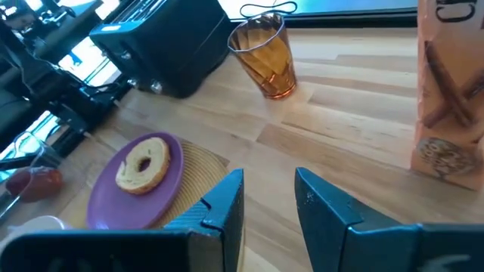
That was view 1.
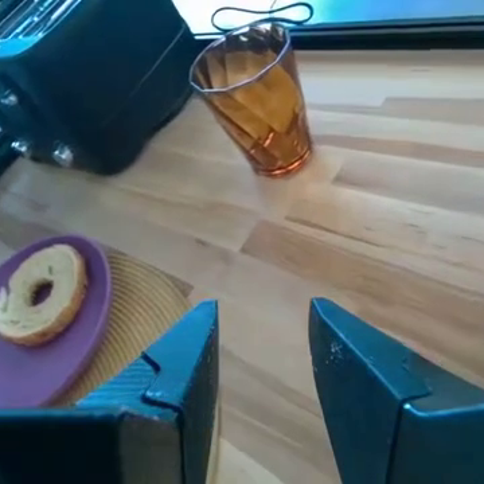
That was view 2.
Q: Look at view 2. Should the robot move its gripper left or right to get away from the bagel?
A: right
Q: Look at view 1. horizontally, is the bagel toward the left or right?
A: left
